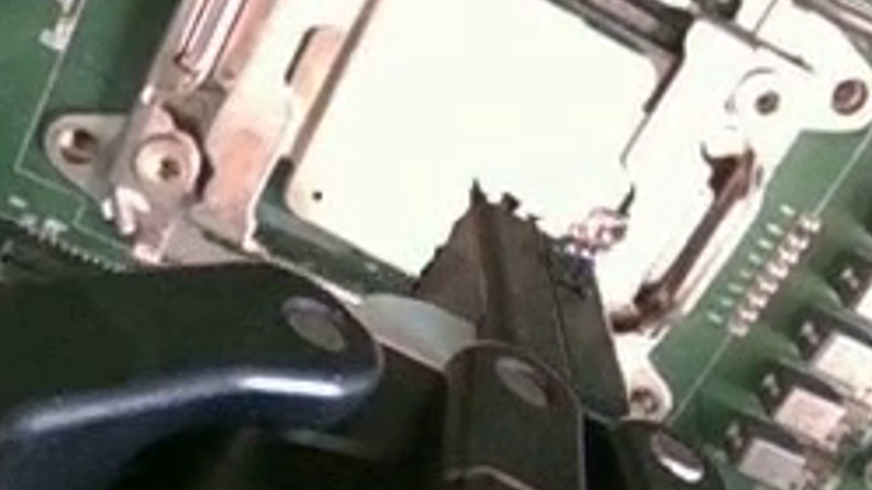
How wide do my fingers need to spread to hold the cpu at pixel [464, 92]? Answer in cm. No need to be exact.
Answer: 4 centimeters.
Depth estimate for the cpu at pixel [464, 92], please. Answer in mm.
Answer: 187 millimeters.
